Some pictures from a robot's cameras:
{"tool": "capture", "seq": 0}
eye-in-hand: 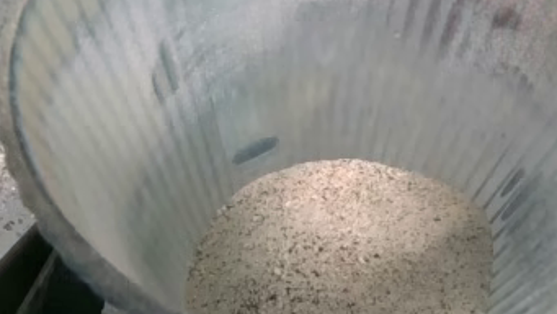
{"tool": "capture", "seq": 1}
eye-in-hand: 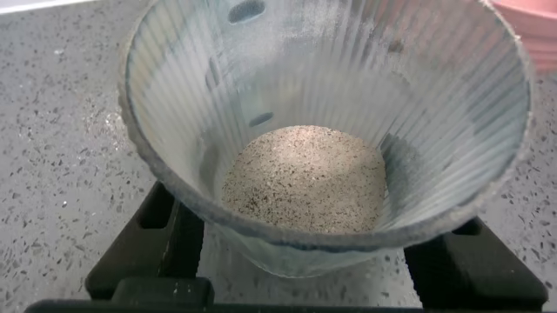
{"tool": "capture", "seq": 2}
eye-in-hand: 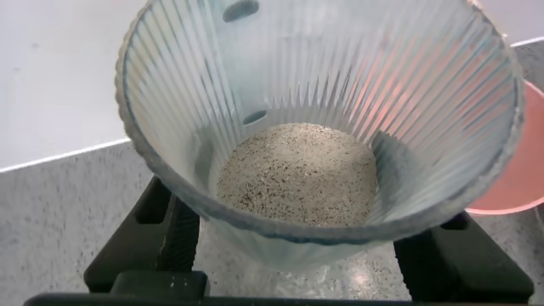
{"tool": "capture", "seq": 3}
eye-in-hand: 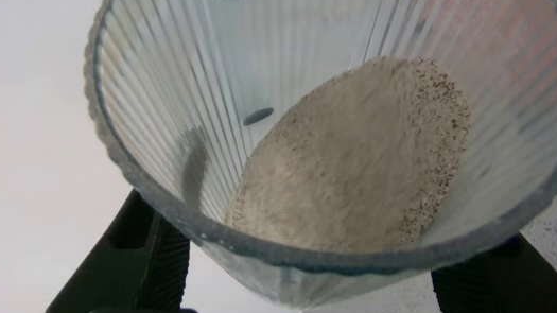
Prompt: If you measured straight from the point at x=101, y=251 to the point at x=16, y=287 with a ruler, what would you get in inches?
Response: The distance is about 18.4 in.

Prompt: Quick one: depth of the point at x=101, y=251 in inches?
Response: Close to 3.0 in.

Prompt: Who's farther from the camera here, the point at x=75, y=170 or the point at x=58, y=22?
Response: The farther one is the point at x=75, y=170.

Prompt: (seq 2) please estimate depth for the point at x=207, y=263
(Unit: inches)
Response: Approximately 10.6 in.

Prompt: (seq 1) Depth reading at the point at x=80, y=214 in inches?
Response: Close to 6.1 in.

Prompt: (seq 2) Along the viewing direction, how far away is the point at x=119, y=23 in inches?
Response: Looks like 9.0 in.

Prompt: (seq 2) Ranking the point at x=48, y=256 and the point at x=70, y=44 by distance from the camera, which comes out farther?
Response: The point at x=48, y=256 is the more distant one.

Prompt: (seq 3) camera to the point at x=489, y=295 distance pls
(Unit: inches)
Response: I'd estimate 2.9 in.

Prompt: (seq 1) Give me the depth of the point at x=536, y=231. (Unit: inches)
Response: Estimated at 5.8 in.

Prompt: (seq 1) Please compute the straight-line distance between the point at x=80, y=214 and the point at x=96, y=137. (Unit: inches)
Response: Roughly 2.0 in.

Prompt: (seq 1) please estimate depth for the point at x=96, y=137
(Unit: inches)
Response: 7.0 in from the camera.

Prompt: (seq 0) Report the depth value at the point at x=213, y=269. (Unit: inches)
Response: Approximately 5.9 in.

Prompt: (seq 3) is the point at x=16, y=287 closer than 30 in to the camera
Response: yes

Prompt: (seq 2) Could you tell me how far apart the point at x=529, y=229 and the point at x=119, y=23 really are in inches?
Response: ~15.8 in

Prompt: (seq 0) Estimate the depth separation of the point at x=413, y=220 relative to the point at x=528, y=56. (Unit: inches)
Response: The point at x=413, y=220 is 1.6 in farther back.

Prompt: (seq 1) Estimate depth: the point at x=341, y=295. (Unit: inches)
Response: Maybe 5.3 in.

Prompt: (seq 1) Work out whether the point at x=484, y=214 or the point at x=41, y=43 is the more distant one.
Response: My answer is the point at x=41, y=43.

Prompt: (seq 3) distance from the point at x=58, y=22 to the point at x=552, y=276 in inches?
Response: That's roughly 13.8 in.

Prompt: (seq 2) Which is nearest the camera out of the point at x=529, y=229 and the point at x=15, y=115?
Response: the point at x=529, y=229

